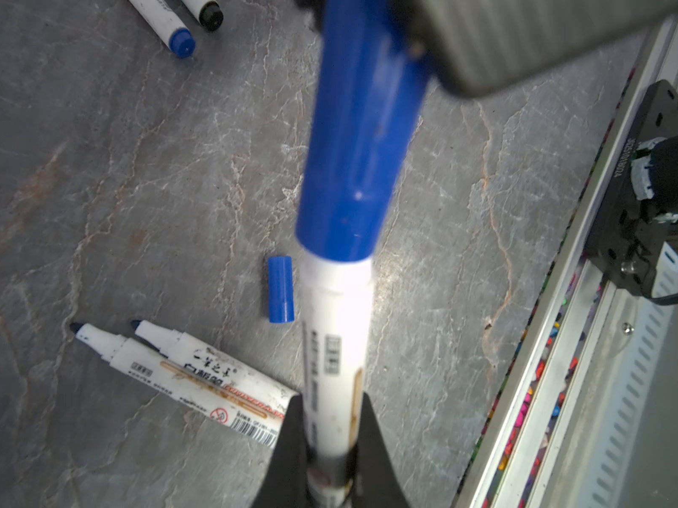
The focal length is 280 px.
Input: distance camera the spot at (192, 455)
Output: 14.6cm.
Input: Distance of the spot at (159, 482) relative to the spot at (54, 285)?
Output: 10.5cm.
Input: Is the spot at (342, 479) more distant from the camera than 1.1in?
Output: Yes.
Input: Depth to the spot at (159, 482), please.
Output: 14.0cm.
